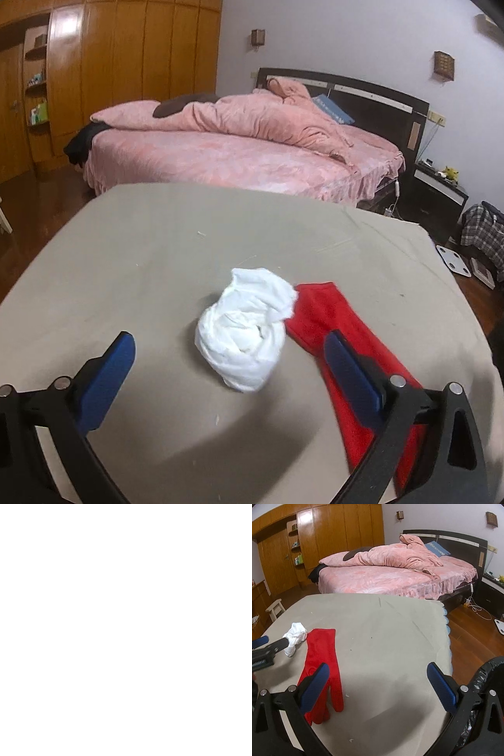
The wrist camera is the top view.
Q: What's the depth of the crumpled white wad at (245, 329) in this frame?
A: Roughly 13.2 centimeters
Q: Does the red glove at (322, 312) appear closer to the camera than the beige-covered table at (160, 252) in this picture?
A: Yes
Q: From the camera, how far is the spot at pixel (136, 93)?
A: Roughly 214.8 centimeters
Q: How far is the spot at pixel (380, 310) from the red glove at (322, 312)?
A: Roughly 7.8 centimeters
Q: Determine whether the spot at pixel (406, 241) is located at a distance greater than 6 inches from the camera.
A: Yes
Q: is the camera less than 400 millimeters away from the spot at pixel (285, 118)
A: No
